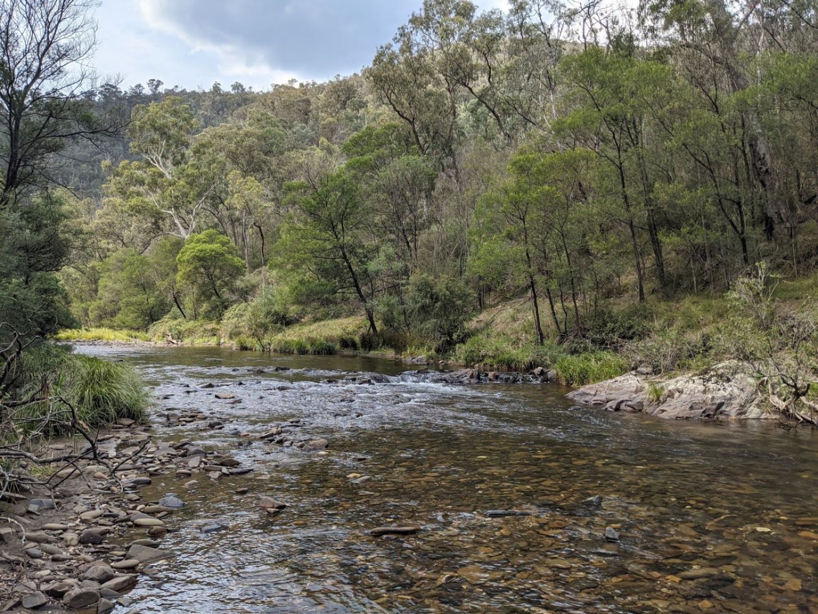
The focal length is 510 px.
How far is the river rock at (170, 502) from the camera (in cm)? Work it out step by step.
Edges: (160, 498), (185, 504)
Real size ≈ 32.7 cm
Size in pixels = √((185 − 160)² + (504 − 498)²) = 26 px
Distance from the camera = focal length × real size / size in pixels = 510 × 32.7 / 26 = 641.4 cm
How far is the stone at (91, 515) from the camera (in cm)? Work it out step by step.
Edges: (79, 516), (103, 513)
Real size ≈ 28.8 cm
Size in pixels = √((103 − 79)² + (516 − 513)²) = 24 px
Distance from the camera = focal length × real size / size in pixels = 510 × 28.8 / 24 = 612.0 cm
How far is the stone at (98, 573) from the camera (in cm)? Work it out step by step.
Edges: (85, 570), (114, 576)
Real size ≈ 27.3 cm
Size in pixels = √((114 − 85)² + (576 − 570)²) = 30 px
Distance from the camera = focal length × real size / size in pixels = 510 × 27.3 / 30 = 464.1 cm
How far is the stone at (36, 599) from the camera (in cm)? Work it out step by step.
Edges: (21, 600), (48, 600)
Real size ≈ 21.7 cm
Size in pixels = 48 − 21 = 27 px
Distance from the camera = focal length × real size / size in pixels = 510 × 21.7 / 27 = 409.9 cm
